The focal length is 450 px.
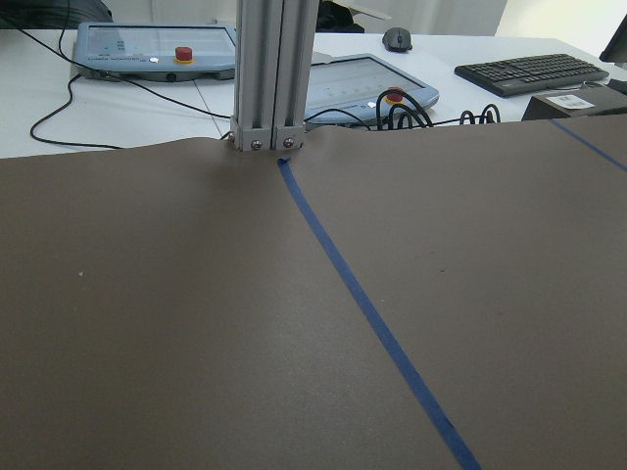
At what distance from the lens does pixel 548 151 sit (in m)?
0.530

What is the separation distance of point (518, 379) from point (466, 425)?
0.172 ft

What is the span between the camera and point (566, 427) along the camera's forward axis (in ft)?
0.837

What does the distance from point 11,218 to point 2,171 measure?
0.066 metres

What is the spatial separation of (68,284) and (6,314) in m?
0.037

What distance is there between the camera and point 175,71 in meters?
0.742

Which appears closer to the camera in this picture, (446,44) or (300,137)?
(300,137)

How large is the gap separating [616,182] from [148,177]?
48.2cm

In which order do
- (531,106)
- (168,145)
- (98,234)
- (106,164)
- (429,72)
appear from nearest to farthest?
(98,234) < (106,164) < (168,145) < (531,106) < (429,72)

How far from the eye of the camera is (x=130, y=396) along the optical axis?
0.236 m

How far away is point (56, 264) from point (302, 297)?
0.162 meters

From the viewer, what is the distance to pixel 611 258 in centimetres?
38.6

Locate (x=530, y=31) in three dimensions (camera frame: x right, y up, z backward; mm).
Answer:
(922, 872, -1926)

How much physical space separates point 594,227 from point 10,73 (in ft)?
2.724

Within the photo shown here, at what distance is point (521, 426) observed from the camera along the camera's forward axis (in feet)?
0.826

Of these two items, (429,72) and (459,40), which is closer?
(429,72)

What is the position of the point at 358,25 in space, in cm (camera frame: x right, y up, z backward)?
(16.4, 77.8, -167.6)

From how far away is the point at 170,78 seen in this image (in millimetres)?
750

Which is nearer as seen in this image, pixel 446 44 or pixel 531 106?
pixel 531 106

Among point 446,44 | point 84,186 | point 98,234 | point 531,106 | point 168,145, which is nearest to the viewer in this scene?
point 98,234

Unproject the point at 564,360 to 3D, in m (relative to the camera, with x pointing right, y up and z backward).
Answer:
(0.162, -0.080, -0.293)

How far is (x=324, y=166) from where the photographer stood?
1.426 feet

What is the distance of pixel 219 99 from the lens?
735 millimetres
